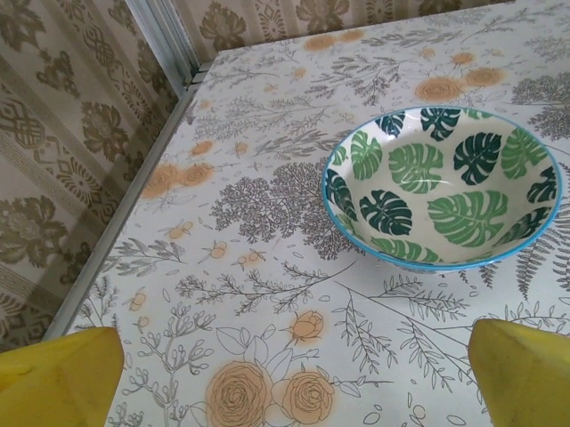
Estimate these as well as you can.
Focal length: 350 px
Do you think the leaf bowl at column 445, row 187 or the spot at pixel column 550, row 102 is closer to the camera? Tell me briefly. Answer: That's the leaf bowl at column 445, row 187.
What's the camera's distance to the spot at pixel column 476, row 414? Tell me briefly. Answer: Estimated at 16cm.
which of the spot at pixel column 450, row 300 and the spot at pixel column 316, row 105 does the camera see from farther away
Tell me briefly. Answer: Farther: the spot at pixel column 316, row 105
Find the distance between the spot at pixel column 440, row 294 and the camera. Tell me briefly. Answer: 20cm or so.
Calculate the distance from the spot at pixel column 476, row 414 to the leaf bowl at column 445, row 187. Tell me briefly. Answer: Looks like 14cm.
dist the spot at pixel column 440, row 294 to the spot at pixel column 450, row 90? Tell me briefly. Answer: Looks like 21cm.
